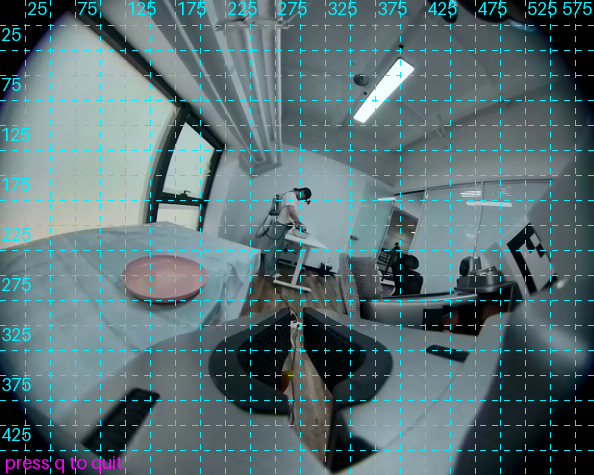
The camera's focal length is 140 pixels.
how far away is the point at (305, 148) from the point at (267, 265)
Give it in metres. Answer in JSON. {"answer_m": 2.51}
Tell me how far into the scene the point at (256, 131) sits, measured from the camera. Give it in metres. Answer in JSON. {"answer_m": 1.63}
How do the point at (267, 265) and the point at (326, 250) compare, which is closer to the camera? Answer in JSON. {"answer": "point at (267, 265)"}
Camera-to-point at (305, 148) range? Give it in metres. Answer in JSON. {"answer_m": 2.71}
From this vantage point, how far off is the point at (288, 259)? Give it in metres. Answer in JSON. {"answer_m": 3.01}
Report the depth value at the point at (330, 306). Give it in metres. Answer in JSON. {"answer_m": 1.92}
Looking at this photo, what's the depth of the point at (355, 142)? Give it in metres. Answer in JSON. {"answer_m": 2.72}
